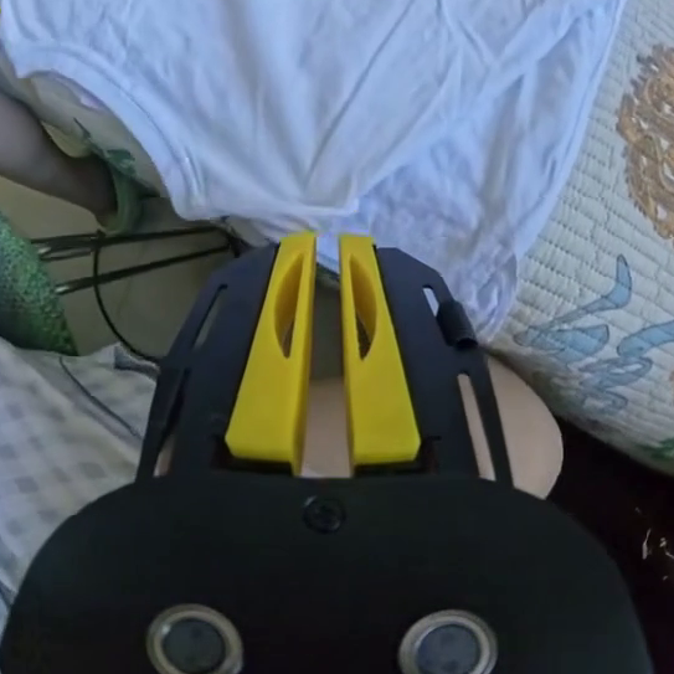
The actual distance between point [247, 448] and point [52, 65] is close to 354 millimeters.
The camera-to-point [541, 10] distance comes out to 150 millimeters.
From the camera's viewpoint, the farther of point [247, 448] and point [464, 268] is point [464, 268].
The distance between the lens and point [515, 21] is 155 millimeters.
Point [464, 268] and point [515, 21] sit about 181 millimeters from each other.
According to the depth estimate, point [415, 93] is 173 millimeters from the camera.
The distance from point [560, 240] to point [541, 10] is 172 millimeters.
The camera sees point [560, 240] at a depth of 202 millimeters.
